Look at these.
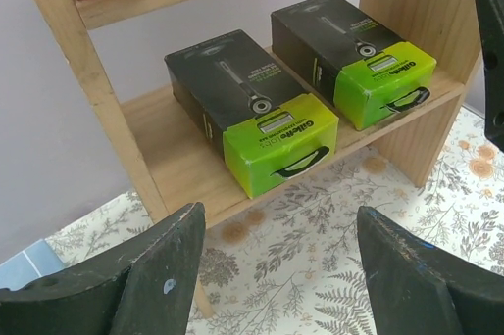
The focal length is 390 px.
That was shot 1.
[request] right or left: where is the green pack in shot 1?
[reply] right
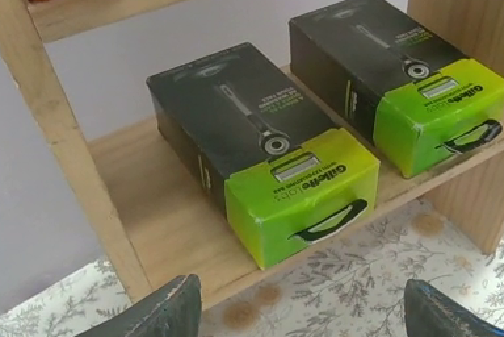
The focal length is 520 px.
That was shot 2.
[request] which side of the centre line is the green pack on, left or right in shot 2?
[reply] right
